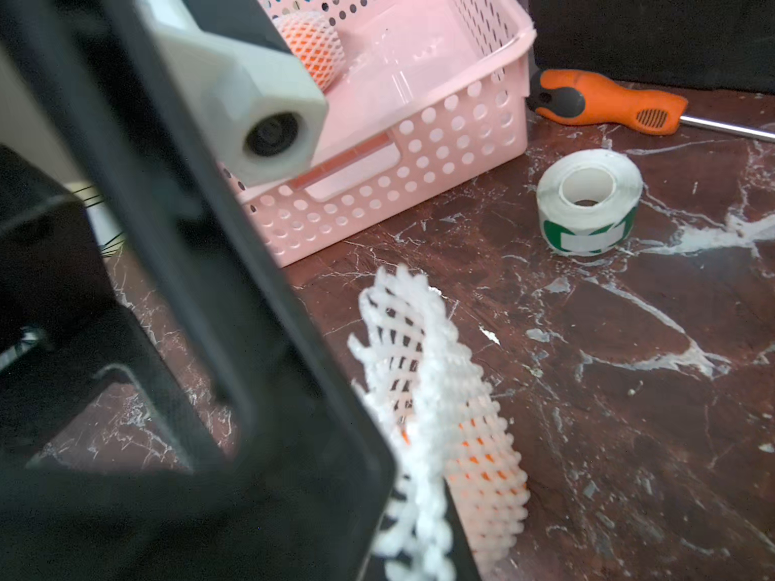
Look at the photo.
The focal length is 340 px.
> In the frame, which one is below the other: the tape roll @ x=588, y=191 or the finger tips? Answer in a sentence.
In the frame, the finger tips are below the tape roll @ x=588, y=191.
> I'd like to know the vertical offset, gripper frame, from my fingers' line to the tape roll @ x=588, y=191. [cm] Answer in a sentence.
The tape roll @ x=588, y=191 is 5.1 cm up.
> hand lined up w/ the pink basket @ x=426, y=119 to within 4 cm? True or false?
False.
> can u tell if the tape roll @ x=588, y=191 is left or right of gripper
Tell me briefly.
Confirmed: right.
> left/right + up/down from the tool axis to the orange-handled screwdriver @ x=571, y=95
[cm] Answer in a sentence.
Adjust 10.0 cm right and 10.0 cm up.
